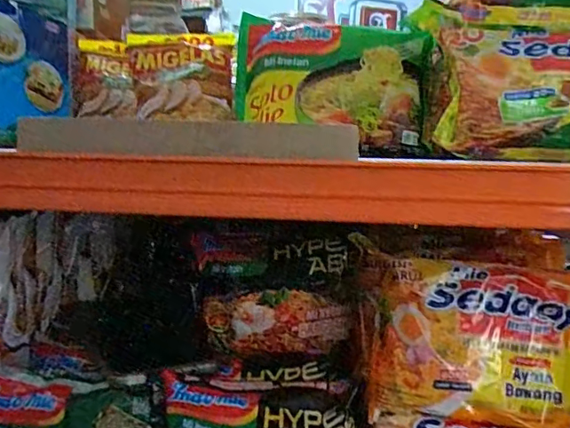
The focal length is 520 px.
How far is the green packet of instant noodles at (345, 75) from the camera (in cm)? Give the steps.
Opposite edges: (236, 75), (425, 98)
Actual size ≈ 13.9 cm
Size in the image = √((425 − 236)² + (98 − 75)²) = 190 px
Distance = focal length × actual size / size in the image = 520 × 13.9 / 190 = 38.0 cm
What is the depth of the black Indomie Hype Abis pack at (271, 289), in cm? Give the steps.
Opposite edges: (198, 286), (351, 286)
Actual size ≈ 11.9 cm
Size in the image = 351 − 198 = 153 px
Distance = focal length × actual size / size in the image = 520 × 11.9 / 153 = 40.4 cm
